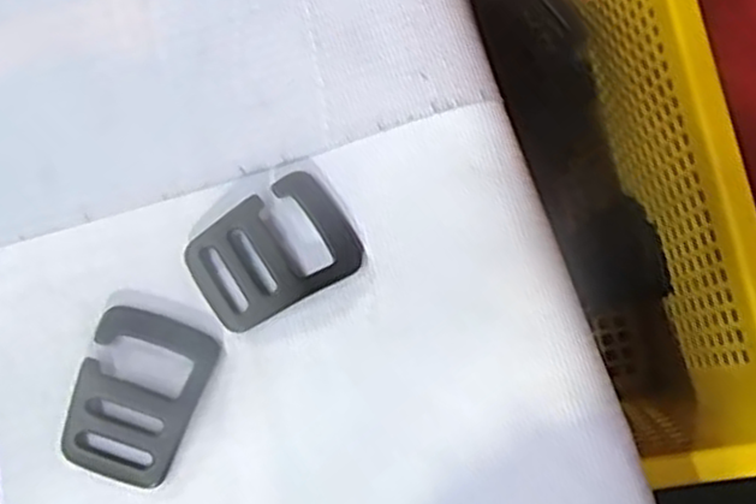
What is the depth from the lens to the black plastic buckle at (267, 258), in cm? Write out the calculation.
Edges: (201, 293), (343, 212)
Physical size across the view ≈ 4.5 cm
Size in the image = √((343 - 201)² + (293 - 212)²) = 163 px
Focal length ≈ 790 px
Depth = focal length · physical size / size in the image = 790 · 4.5 / 163 = 21.8 cm
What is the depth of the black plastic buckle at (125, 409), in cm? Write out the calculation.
Edges: (169, 316), (103, 476)
Physical size across the view ≈ 4.5 cm
Size in the image = √((169 - 103)² + (476 - 316)²) = 173 px
Depth = focal length · physical size / size in the image = 790 · 4.5 / 173 = 20.5 cm
